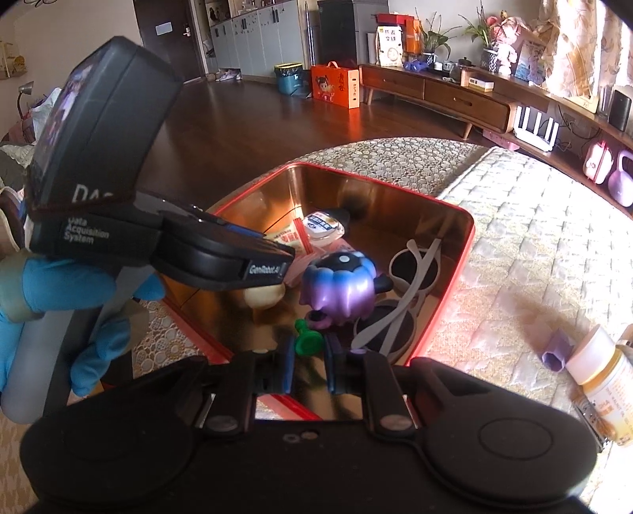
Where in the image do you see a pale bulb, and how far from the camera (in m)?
(263, 297), 0.210 m

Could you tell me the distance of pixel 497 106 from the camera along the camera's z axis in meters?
1.17

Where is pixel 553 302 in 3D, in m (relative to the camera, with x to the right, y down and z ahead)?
(0.226, 0.031, 0.204)

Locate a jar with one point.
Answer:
(605, 384)

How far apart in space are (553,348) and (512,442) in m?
0.19

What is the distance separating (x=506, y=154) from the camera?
376mm

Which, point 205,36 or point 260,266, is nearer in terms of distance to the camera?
point 260,266

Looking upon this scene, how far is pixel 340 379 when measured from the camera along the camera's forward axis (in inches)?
3.81

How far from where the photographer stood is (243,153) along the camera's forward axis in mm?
1632

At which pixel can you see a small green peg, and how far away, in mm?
[307,340], 139 mm

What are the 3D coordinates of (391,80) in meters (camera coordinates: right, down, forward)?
(0.552, -1.295, 1.666)

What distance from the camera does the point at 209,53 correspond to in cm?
376.0

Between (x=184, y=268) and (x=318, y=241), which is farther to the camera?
(x=318, y=241)

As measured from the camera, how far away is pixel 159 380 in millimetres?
74

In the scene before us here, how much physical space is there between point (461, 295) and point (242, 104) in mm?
2805

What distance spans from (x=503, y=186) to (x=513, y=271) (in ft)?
0.53

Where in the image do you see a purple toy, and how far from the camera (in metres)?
(340, 287), 0.177 metres

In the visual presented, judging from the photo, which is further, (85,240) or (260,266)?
(260,266)

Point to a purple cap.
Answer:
(558, 352)

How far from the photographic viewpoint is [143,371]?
0.21 m

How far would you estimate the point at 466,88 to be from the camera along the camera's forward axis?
1259 millimetres

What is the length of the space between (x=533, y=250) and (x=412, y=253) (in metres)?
0.15
